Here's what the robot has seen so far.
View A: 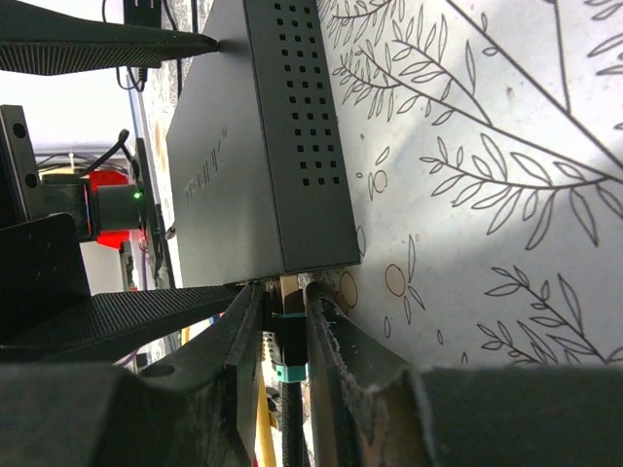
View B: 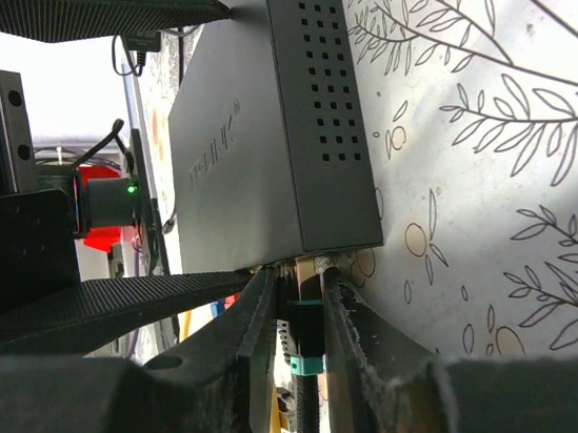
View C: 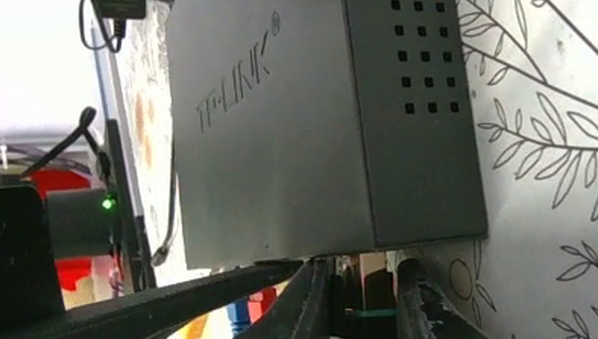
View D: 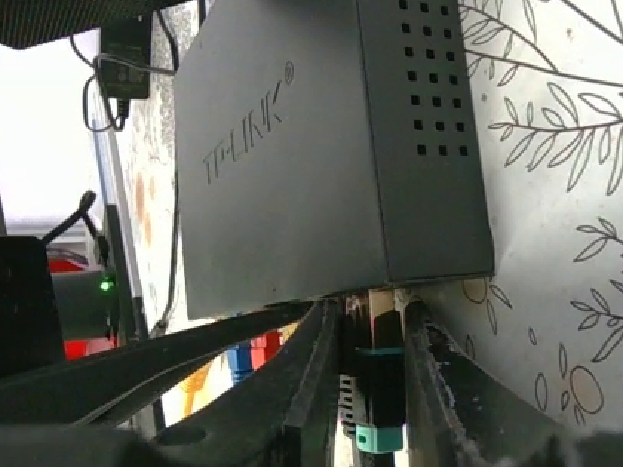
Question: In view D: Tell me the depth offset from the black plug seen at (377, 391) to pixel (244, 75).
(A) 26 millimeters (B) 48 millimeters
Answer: (B) 48 millimeters

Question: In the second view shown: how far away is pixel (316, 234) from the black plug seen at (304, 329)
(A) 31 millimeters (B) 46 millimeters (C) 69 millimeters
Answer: (A) 31 millimeters

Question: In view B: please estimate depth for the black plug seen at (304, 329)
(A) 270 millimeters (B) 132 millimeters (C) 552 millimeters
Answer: (B) 132 millimeters

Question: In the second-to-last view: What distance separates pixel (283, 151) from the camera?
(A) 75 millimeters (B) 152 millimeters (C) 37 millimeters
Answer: (B) 152 millimeters

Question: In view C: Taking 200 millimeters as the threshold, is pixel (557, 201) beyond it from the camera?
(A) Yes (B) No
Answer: (B) No

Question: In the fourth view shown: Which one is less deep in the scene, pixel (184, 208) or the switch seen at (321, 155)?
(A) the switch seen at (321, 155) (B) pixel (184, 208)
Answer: (A) the switch seen at (321, 155)

